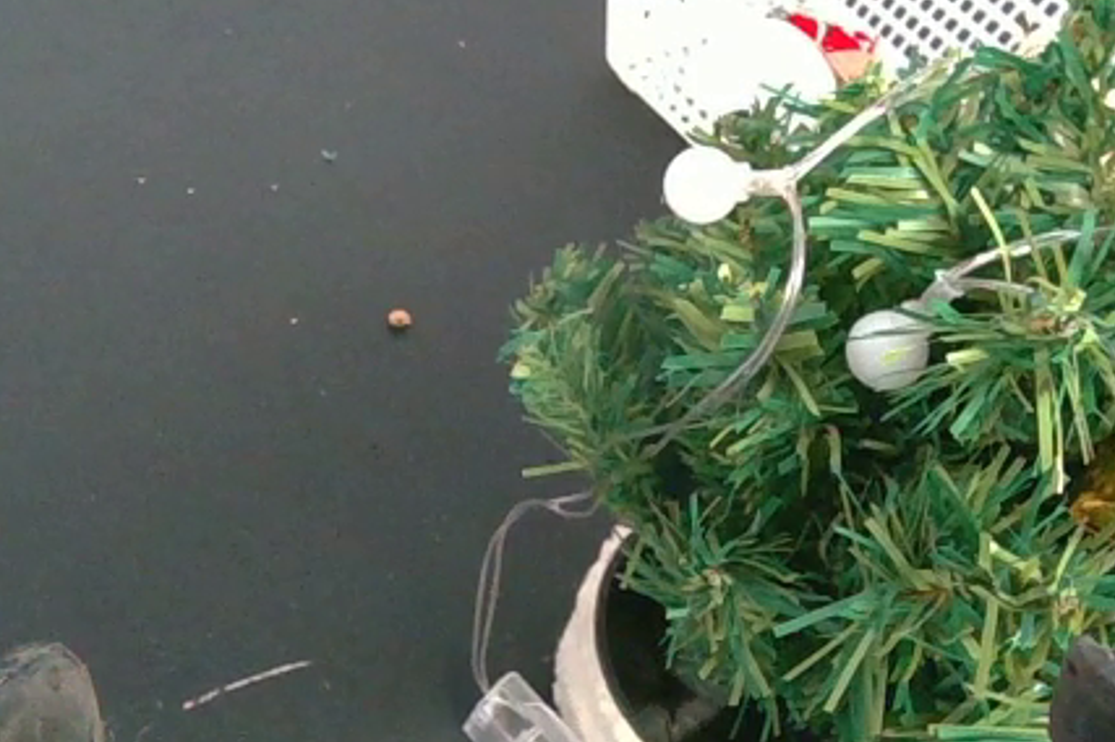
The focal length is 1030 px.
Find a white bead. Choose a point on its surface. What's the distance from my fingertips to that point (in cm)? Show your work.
Where the fingertips would meet: at (582, 705), depth ≈ 9.6 cm
White bead: at (889, 346), depth ≈ 19.0 cm
Ahead = object depth − fingertip depth = 19.0 − 9.6 = 9.4 cm
Right of the fingertips ≈ 5.7 cm
Down from the fingertips ≈ -3.4 cm
Straight-line distance = √(ahead² + right² + down²) = √(9.4² + 5.7² + (-3.4)²) = 11.5 cm
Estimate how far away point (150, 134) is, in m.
0.460
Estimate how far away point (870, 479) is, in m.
0.193
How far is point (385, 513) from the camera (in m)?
0.388
